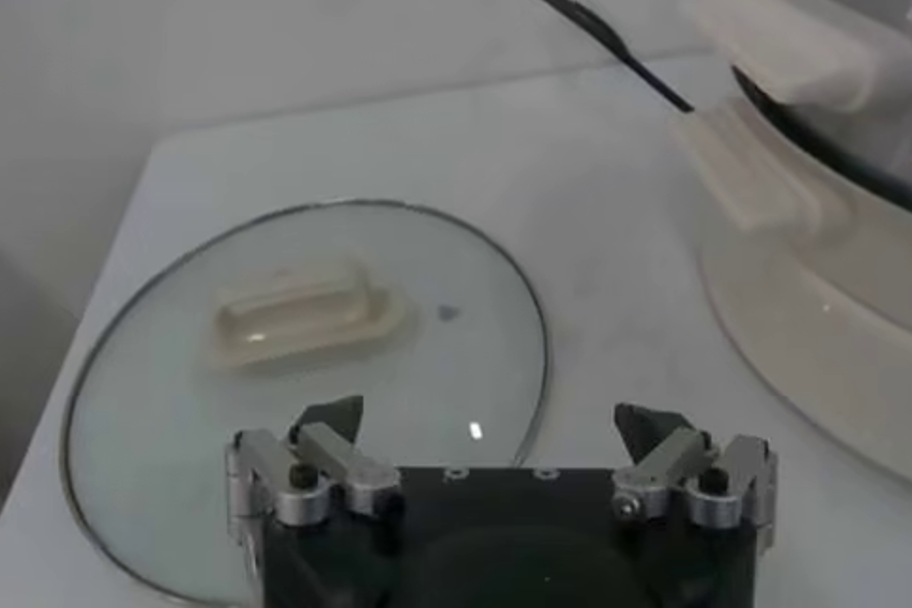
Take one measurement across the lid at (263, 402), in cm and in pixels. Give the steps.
True size ≈ 27.6 cm
Edges: (70, 501), (519, 273)
Size in pixels = √((519 − 70)² + (501 − 273)²) = 504 px
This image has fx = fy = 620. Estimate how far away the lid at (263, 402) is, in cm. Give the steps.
Depth = focal length × true size ÷ size in pixels = 620 × 27.6 ÷ 504 = 34.0 cm
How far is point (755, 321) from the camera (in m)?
0.321
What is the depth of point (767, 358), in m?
0.318
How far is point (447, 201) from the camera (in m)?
0.464
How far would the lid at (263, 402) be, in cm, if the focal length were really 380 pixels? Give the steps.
Depth = focal length × true size ÷ size in pixels = 380 × 27.6 ÷ 504 = 20.8 cm
